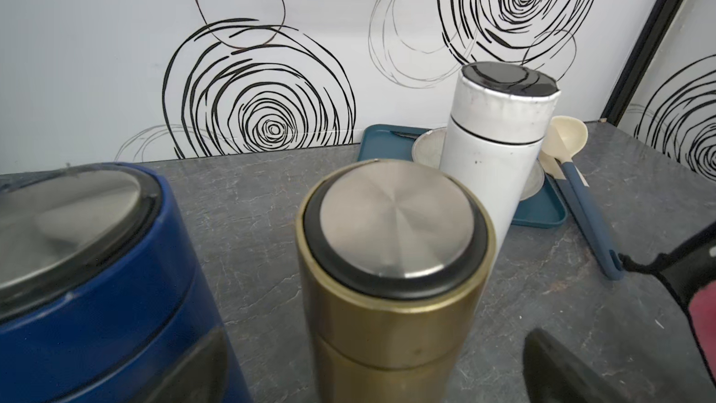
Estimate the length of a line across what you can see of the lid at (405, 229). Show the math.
Physical size ≈ 5.5 cm
Edges: (305, 229), (486, 229)
Apparent size = 486 − 305 = 181 px
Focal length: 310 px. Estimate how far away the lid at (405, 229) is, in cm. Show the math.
Depth = focal length × physical size / apparent size = 310 × 5.5 / 181 = 9.4 cm
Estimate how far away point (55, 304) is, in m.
0.07
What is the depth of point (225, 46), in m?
0.47
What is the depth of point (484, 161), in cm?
20.0
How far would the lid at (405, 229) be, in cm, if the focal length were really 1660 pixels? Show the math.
Depth = focal length × physical size / apparent size = 1660 × 5.5 / 181 = 50.4 cm
